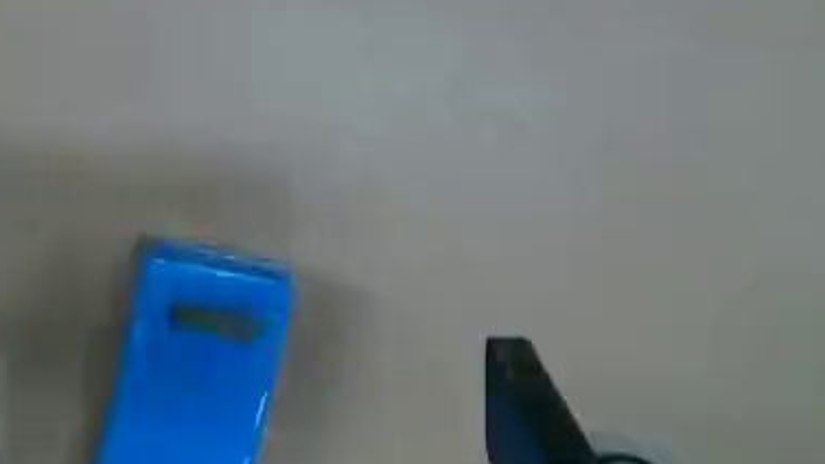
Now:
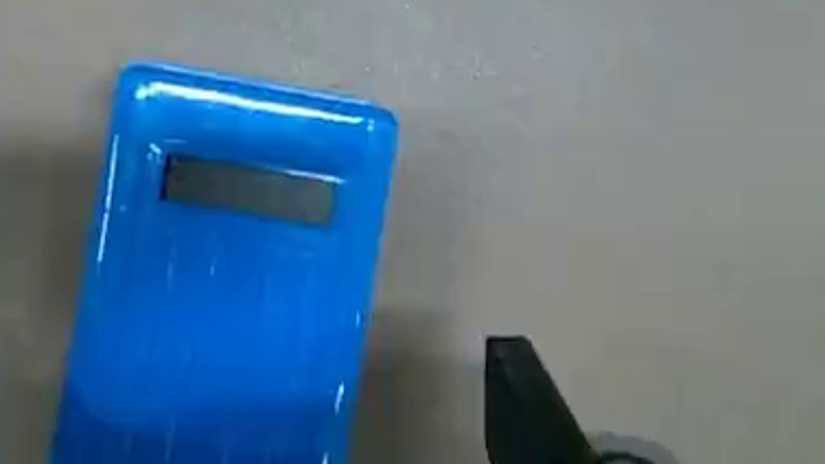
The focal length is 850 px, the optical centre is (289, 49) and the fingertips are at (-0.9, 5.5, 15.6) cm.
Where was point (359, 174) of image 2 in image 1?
[275, 314]
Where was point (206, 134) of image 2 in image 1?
[193, 289]
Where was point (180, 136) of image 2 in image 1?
[179, 290]
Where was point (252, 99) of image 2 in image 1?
[219, 269]
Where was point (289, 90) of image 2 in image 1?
[240, 265]
